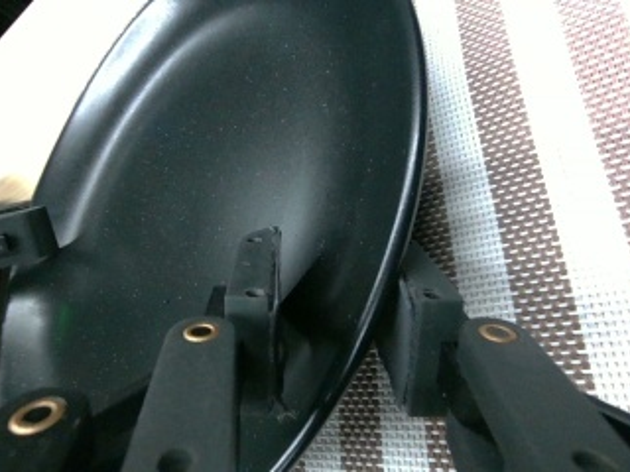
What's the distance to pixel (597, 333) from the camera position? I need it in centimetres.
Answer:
8.6cm from the camera.
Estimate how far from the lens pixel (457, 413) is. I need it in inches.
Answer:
About 2.5in from the camera.
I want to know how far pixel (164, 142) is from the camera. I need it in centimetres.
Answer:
Estimated at 19.3cm.
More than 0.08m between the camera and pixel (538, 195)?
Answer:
yes
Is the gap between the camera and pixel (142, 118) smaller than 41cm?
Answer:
yes
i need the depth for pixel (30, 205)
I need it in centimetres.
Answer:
Around 21.0cm.
